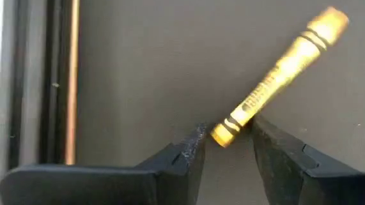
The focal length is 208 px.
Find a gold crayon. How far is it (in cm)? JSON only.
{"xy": [281, 76], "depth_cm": 9.9}
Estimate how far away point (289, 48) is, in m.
0.104
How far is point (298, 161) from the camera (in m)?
0.058
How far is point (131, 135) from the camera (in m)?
0.100
